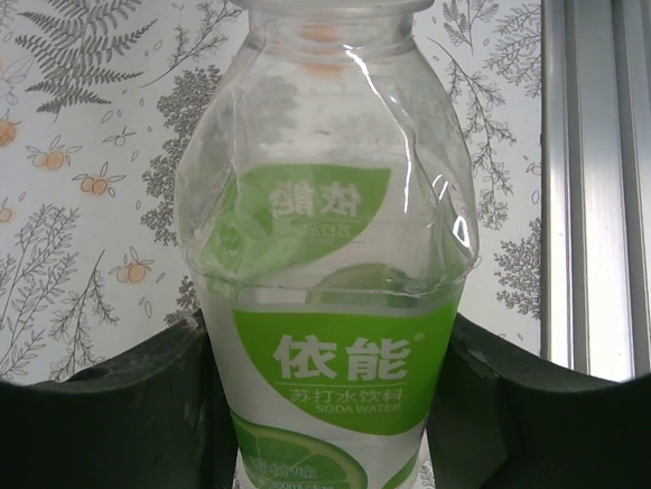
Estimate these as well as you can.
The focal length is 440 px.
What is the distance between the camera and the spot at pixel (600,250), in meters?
about 0.230 m

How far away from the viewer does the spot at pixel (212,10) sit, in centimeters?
about 29.4 cm

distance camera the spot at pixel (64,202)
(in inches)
about 10.2 in

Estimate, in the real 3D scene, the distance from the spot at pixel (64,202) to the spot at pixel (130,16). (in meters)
about 0.139 m

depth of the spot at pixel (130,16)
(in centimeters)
about 29.8 cm

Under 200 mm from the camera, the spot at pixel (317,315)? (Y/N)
Y

